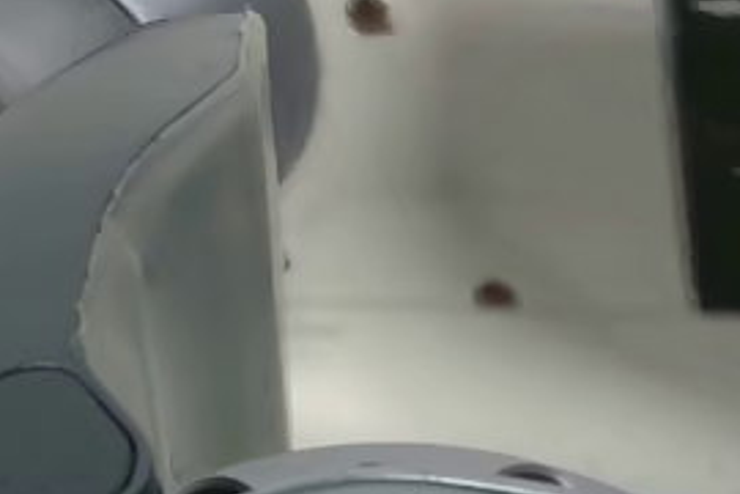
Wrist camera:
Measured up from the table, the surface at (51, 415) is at 13.7 cm.
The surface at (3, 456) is 14.1 cm above the table.
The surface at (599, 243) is 0.0 cm above the table.
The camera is 17.8 cm above the table.
